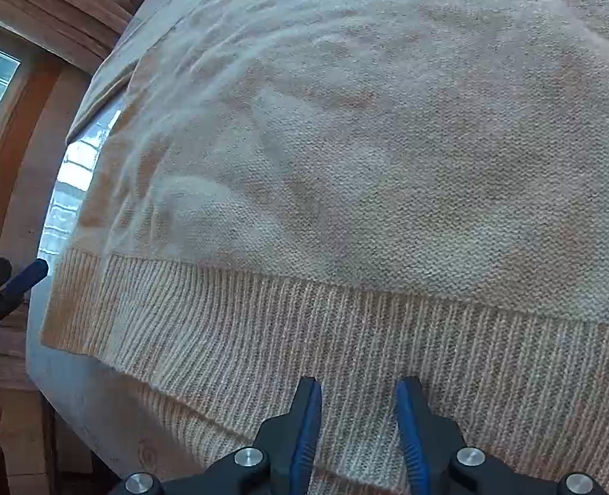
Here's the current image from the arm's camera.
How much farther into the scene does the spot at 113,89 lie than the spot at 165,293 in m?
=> 0.199m.
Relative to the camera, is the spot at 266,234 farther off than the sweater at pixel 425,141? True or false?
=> True.
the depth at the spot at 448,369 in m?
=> 0.116m.
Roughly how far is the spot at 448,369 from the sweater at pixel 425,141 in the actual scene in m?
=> 0.094m.
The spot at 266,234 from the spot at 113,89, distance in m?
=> 0.398m.
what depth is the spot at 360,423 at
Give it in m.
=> 0.128m.
